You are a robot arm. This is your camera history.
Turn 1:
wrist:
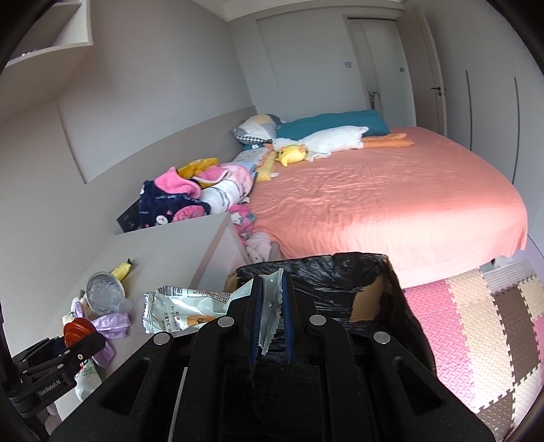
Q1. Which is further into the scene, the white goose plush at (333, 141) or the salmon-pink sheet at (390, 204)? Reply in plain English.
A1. The white goose plush, I'd say.

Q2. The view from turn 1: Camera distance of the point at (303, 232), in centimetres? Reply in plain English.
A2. The point at (303, 232) sits about 82.8 cm away.

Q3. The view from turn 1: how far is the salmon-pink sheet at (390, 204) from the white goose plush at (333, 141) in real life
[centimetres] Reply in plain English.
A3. It's about 81.1 cm.

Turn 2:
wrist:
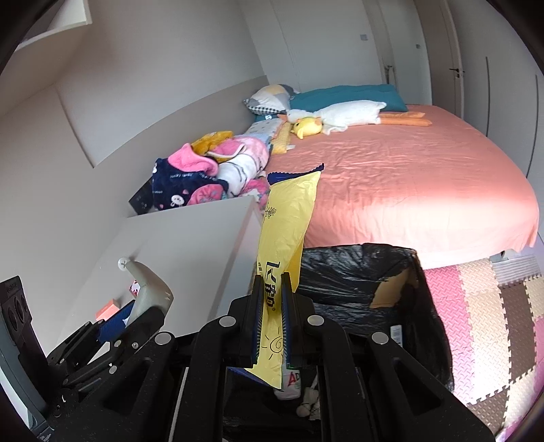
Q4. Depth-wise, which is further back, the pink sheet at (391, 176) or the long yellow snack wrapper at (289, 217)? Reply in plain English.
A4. The pink sheet, I'd say.

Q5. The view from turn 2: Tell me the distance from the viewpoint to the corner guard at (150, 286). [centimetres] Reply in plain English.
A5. 14.2 cm.

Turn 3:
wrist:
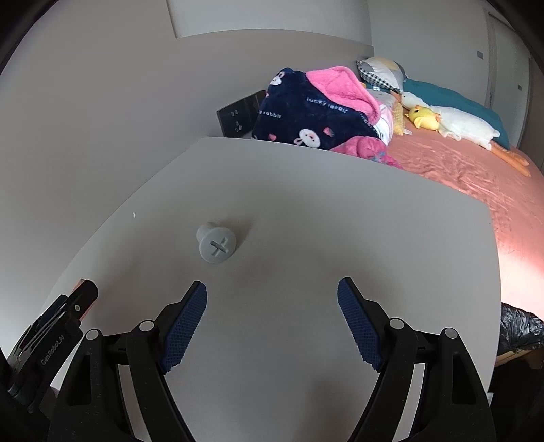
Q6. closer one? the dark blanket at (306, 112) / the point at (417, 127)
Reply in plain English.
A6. It's the dark blanket at (306, 112).

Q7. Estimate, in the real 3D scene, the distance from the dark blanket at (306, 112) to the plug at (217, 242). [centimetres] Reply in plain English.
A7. Just about 33.4 cm.

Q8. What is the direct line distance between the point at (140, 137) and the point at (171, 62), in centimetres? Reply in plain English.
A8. Looks like 14.2 cm.

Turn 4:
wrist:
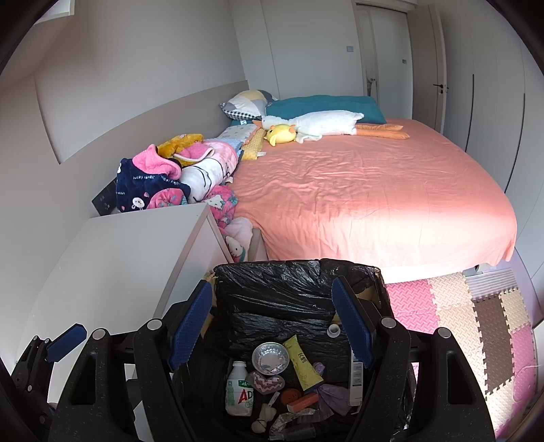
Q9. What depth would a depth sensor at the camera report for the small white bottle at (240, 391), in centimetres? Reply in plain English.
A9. The camera is 34.2 cm from the small white bottle at (240, 391).

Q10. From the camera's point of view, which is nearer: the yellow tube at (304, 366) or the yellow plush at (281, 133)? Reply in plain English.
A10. The yellow tube is nearer.

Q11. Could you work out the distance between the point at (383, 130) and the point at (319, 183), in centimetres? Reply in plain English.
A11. It's about 84.9 cm.

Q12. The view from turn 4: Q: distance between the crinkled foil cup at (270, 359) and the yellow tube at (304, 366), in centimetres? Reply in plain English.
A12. Best guess: 8.2 cm.

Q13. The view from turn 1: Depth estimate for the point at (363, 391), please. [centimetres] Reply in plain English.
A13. Its depth is about 4.1 cm.

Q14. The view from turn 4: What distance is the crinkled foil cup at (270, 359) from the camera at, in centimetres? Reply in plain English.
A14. 40.7 cm or so.

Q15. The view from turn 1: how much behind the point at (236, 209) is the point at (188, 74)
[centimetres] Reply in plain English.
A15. I'd say 20.5 cm.

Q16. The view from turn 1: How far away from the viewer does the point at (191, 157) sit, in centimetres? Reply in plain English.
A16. I'd say 111.5 cm.

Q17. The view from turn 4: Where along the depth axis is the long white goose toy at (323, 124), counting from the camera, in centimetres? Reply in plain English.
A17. Close to 130.1 cm.

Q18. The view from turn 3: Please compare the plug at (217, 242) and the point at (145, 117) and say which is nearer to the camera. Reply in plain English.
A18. It looks like the plug at (217, 242) is nearer.

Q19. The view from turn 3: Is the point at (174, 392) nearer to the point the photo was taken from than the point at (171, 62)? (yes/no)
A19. yes

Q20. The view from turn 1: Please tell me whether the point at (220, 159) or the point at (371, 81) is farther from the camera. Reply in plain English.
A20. The more distant is the point at (371, 81).

